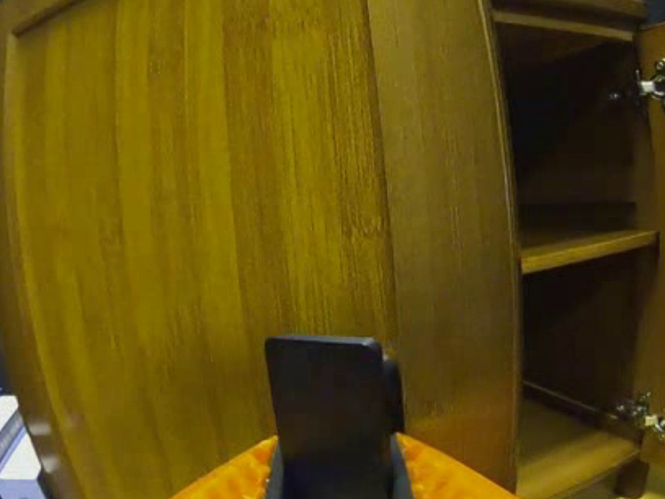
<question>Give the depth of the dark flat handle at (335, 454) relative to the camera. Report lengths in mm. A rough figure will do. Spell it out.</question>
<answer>one hundred fifteen millimetres</answer>
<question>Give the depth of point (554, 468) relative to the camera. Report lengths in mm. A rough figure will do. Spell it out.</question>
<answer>four hundred ninety-four millimetres</answer>
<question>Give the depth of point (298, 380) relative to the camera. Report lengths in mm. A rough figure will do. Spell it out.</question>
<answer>one hundred seventeen millimetres</answer>
